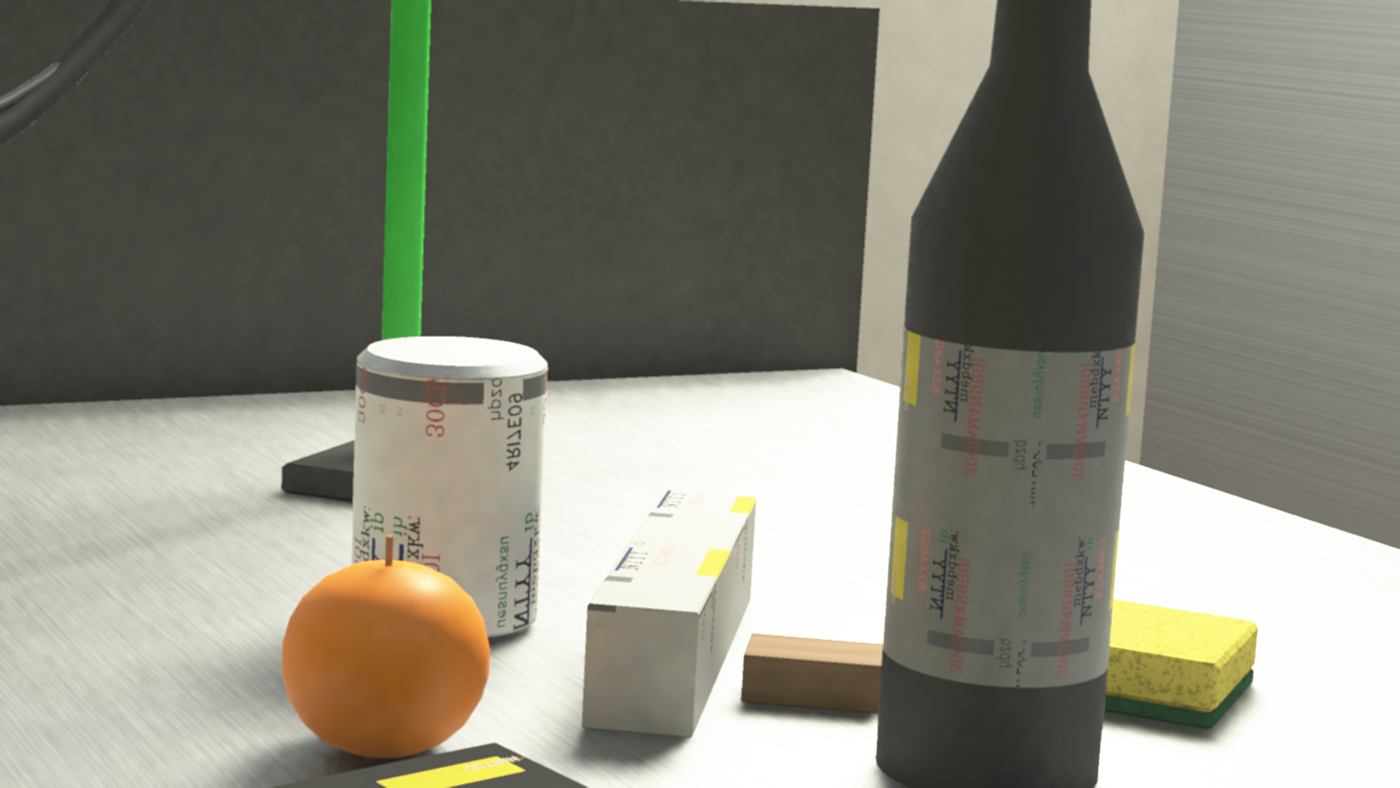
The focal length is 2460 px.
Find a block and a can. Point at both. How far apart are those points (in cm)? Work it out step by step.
Block: at (812, 672), depth ≈ 89.2 cm
Can: at (454, 467), depth ≈ 93.2 cm
Difference in the image plane ≈ 15.2 cm
Depth difference = 93.2 − 89.2 = 4.0 cm
Total distance = √(difference in the image plane² + depth difference²) = √(15.2² + 4.0²) = 15.7 cm
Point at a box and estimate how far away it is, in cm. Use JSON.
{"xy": [669, 615], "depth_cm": 84.7}
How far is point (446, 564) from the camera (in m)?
0.94
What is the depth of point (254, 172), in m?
1.41
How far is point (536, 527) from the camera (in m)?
0.96
